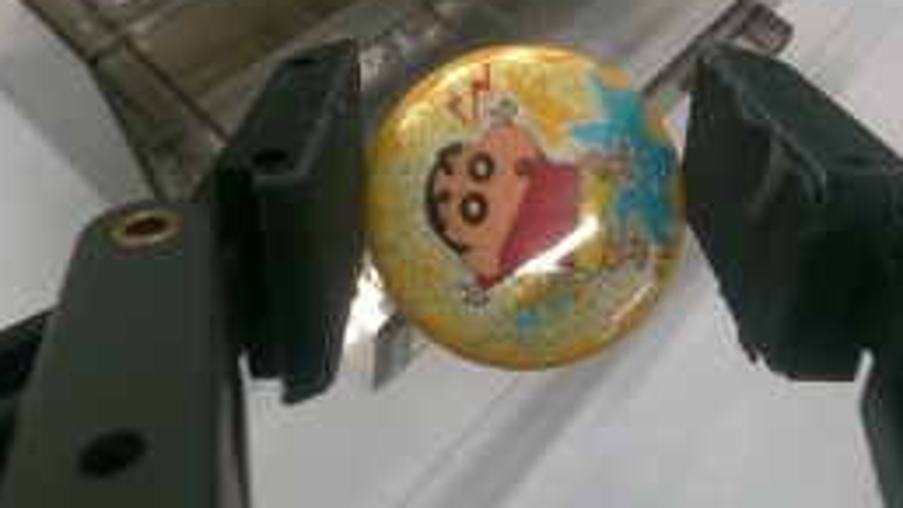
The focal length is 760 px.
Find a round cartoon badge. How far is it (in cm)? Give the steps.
Position in the image: (523, 176)
Endpoints: (525, 47), (525, 366)
Apparent size = 366 - 47 = 319 px
True size ≈ 4.0 cm
Distance = focal length × true size / apparent size = 760 × 4.0 / 319 = 9.5 cm
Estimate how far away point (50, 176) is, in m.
0.244
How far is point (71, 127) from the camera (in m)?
0.198
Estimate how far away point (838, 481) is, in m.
0.210
